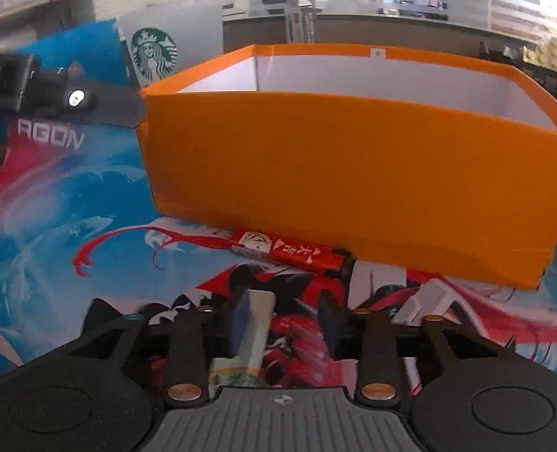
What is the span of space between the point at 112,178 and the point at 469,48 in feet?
1.691

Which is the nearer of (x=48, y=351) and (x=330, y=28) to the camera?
(x=48, y=351)

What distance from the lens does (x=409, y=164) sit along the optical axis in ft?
0.487

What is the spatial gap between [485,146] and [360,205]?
74mm

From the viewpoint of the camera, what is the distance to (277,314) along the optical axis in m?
0.177

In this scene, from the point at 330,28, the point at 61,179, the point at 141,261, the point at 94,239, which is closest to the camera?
the point at 141,261

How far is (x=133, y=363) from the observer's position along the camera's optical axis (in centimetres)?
6.7

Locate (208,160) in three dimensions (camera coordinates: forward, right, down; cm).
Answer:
(19.9, -4.3, -4.1)

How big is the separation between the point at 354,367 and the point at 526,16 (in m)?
0.523

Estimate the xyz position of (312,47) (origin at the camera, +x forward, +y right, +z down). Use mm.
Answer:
(308, 36, -187)

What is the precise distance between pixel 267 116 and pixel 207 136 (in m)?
0.044

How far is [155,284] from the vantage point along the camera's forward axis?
7.93 inches

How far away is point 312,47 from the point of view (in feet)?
1.013

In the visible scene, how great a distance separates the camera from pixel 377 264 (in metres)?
0.198

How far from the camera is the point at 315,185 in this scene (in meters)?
0.178

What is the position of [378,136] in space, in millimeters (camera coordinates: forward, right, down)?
(147, 47, -42)

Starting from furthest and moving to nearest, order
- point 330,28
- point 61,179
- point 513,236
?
point 330,28 > point 61,179 > point 513,236

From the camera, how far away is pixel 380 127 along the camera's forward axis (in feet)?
0.472

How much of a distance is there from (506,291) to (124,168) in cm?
37.7

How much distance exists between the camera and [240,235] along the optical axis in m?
0.218

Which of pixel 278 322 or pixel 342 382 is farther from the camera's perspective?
pixel 278 322

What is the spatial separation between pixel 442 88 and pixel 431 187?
7.75 inches

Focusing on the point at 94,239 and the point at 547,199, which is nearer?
the point at 547,199
